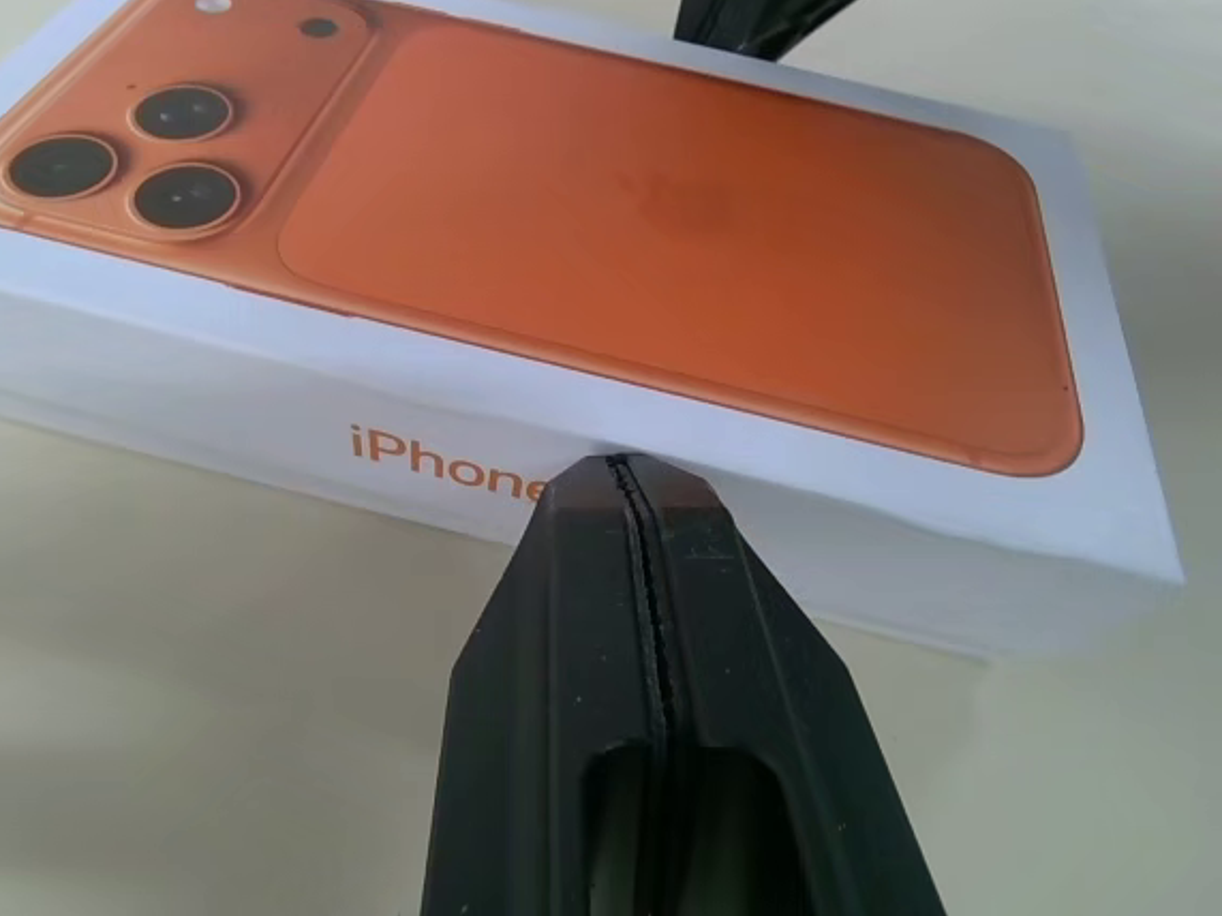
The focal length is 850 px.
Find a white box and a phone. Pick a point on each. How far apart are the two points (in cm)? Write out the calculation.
White box: at (93, 345), depth ~ 10.9 cm
Phone: at (767, 253), depth ~ 11.6 cm
Difference in the image plane ~ 9.0 cm
Depth difference = 11.6 - 10.9 = 0.7 cm
Distance = sqrt(difference in the image plane**2 + depth difference**2) = sqrt(9.0**2 + 0.7**2) = 9.0 cm
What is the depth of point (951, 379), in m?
0.107
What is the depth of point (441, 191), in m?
0.119
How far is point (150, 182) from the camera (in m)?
0.117
